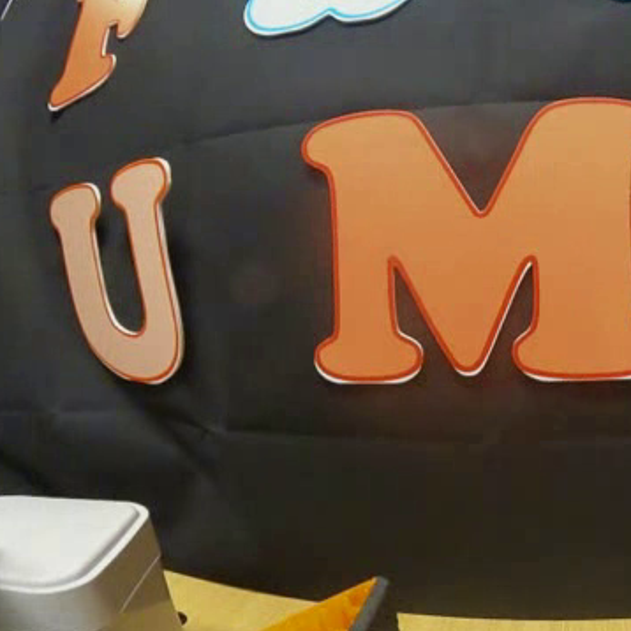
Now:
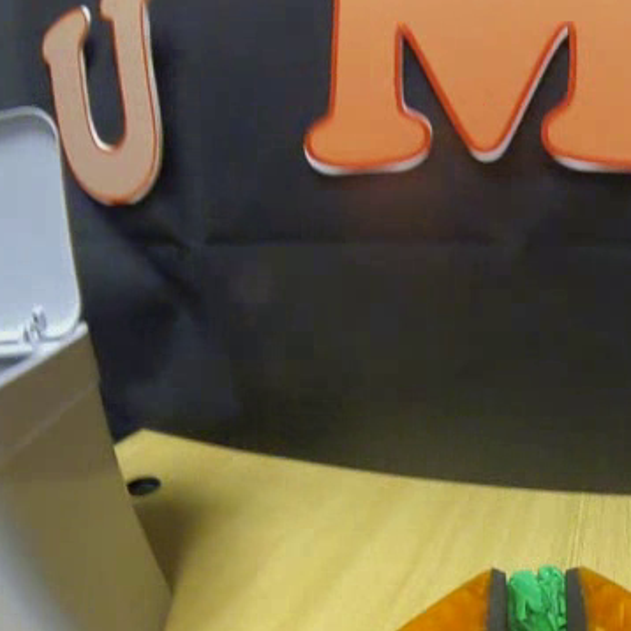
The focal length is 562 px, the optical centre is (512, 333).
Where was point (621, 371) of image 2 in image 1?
[587, 528]
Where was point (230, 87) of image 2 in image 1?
[240, 290]
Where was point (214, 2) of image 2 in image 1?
[219, 200]
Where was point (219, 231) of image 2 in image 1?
[237, 420]
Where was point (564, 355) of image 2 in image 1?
[540, 519]
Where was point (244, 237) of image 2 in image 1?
[261, 422]
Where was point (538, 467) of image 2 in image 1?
[524, 605]
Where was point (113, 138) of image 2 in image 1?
[133, 324]
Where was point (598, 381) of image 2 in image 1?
[569, 537]
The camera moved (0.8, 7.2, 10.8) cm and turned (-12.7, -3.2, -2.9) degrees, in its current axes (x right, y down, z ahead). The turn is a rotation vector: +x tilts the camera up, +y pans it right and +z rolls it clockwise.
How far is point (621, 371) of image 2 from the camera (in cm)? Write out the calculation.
Match in image 1: (587, 528)
Lens distortion: too large to triangulate
Depth by eye ≈ 47.3 cm
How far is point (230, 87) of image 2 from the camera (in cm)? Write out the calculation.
Match in image 1: (240, 290)
Lens distortion: too large to triangulate
Depth by eye ≈ 42.4 cm
